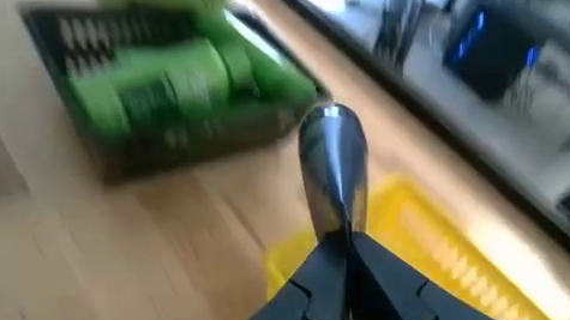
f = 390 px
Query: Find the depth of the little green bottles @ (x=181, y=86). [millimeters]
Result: 213 millimeters
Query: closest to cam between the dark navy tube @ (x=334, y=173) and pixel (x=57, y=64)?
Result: the dark navy tube @ (x=334, y=173)
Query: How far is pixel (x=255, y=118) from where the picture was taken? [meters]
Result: 0.237 meters
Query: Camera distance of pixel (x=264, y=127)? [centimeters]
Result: 25.4 centimeters
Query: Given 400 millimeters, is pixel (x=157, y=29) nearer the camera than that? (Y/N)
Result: Y
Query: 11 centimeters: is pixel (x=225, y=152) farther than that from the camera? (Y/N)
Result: Y
